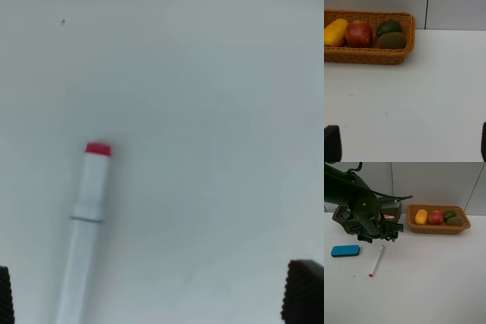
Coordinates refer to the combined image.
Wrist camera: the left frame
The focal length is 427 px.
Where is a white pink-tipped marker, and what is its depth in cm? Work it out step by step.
Position in the image: (88, 225)
Endpoints: (70, 239), (95, 243)
Size in the image = √((95 − 70)² + (243 − 239)²) = 25 px
Actual size ≈ 1.2 cm
Distance from the camera = focal length × actual size ÷ size in the image = 427 × 1.2 ÷ 25 = 20.5 cm
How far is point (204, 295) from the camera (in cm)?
21.3
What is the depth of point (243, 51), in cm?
22.0
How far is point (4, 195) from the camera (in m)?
0.209
